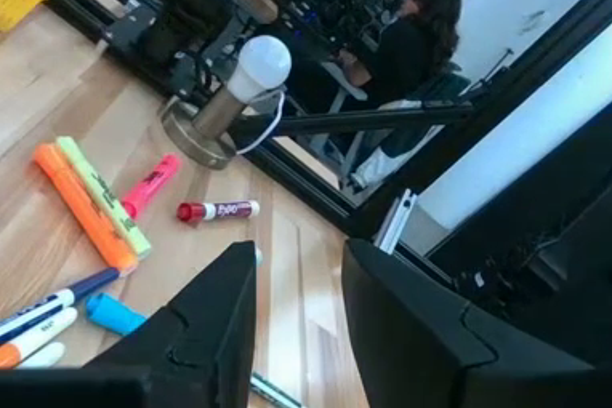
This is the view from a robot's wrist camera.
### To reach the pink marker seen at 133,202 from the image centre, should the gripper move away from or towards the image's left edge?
towards

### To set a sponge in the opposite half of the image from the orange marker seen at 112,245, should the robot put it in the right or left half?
right

